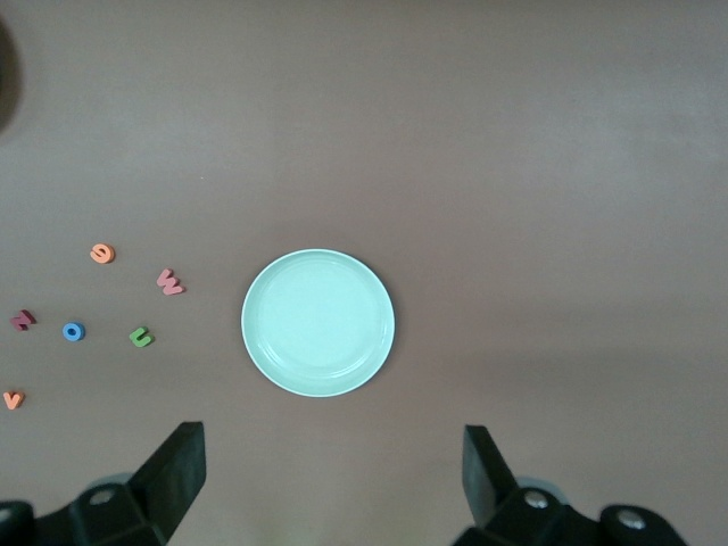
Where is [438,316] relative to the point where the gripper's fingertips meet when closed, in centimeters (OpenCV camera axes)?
(10.7, -0.4, 42.6)

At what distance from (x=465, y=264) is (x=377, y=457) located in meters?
0.302

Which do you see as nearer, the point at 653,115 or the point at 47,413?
the point at 653,115

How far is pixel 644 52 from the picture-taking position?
531 millimetres

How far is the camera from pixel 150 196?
0.571 m

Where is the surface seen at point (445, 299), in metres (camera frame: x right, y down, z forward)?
(0.104, 0.033, 0.586)

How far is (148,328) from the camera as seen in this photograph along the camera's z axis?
23.65 inches

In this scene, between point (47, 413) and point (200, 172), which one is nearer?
point (200, 172)

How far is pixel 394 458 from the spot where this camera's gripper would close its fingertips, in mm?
507

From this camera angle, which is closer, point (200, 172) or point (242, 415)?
point (200, 172)

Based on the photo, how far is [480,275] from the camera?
1.902 ft

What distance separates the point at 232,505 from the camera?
64.4 cm

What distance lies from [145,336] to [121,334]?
36 mm

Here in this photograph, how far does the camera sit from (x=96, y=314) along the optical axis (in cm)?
59.9

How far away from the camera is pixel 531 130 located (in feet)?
1.798

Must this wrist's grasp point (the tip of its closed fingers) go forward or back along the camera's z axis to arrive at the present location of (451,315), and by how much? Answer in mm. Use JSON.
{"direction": "forward", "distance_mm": 426}

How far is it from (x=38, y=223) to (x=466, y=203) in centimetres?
56.6

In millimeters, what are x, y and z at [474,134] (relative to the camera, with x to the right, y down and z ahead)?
(135, -176, 550)

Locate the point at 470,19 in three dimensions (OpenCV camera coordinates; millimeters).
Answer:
(125, -309, 528)

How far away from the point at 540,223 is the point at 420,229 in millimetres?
156

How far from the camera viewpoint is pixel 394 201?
56.6 centimetres

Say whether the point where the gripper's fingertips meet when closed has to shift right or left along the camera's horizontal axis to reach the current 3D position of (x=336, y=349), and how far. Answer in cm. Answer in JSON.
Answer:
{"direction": "left", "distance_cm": 3.1}

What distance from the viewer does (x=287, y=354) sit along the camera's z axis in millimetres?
598

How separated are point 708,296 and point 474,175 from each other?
352 millimetres

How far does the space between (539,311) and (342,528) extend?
0.426 meters
